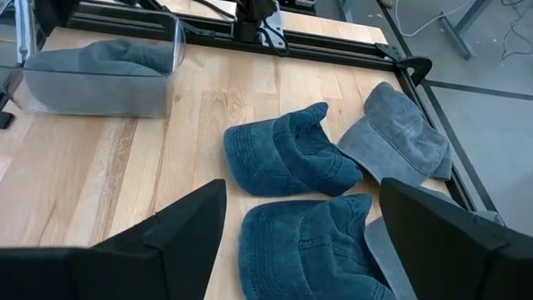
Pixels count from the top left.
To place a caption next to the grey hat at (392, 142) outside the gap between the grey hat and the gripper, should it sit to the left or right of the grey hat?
right
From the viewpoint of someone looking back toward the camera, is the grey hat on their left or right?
left
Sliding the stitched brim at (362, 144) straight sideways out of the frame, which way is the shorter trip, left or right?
right
